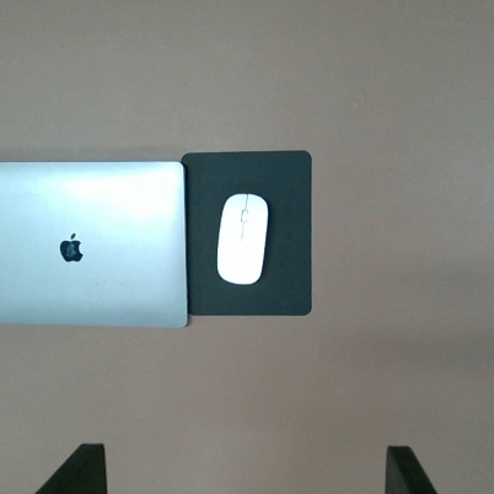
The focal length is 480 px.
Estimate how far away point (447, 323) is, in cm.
61.4
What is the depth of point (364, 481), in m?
0.652
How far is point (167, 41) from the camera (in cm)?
57.5
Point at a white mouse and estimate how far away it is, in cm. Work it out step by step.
Location: (245, 211)
Endpoints: (237, 284), (247, 194)
Size in pixels = sqrt((247 - 237)^2 + (284 - 194)^2) = 91 px
Actual size: about 11.4 cm
Depth = focal length * actual size / size in pixels = 480 * 11.4 / 91 = 60.1 cm
